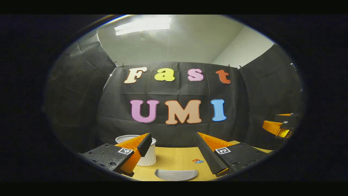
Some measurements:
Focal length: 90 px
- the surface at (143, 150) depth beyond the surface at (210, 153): 1.1 inches
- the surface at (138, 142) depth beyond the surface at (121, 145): 1.0 inches
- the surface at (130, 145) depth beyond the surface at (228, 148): 1.0 inches
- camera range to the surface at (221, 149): 2.6 inches
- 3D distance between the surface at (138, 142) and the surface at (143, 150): 0.6 inches
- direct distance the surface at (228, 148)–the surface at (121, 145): 5.1 inches
